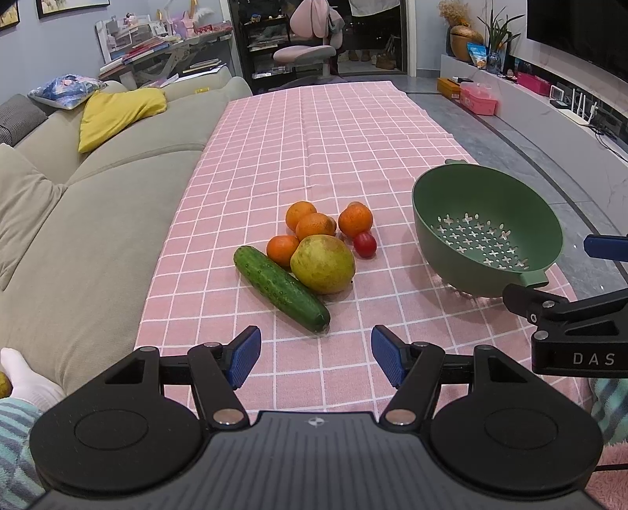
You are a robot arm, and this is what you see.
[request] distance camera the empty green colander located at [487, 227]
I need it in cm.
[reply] 36.7 centimetres
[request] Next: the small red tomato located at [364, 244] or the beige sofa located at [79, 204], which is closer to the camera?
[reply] the small red tomato
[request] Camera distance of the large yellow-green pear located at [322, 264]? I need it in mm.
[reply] 287 millimetres
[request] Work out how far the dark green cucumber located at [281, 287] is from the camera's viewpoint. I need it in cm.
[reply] 29.8 centimetres
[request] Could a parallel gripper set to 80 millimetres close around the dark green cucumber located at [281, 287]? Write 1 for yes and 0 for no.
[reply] 1
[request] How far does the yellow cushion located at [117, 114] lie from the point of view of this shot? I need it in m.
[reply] 0.901 metres
